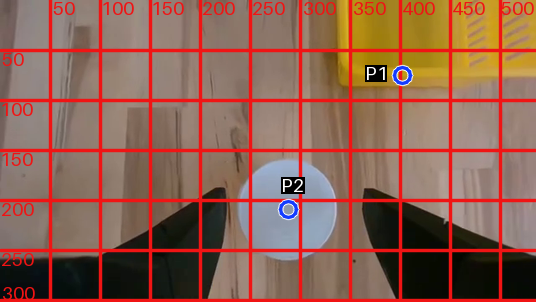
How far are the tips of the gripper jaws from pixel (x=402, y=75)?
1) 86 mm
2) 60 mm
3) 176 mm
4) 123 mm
1) 86 mm
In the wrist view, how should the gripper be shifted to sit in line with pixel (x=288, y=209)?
left 4 mm and down 10 mm
